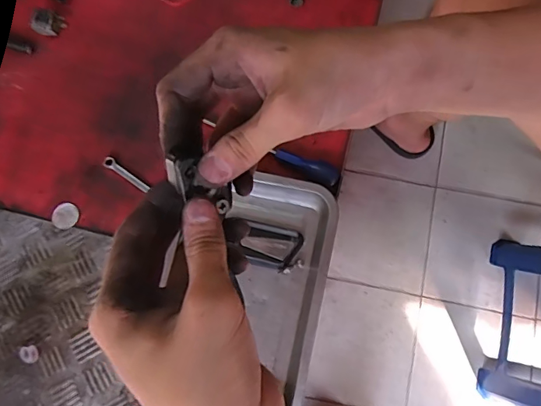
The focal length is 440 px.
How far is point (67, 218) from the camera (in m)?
0.624
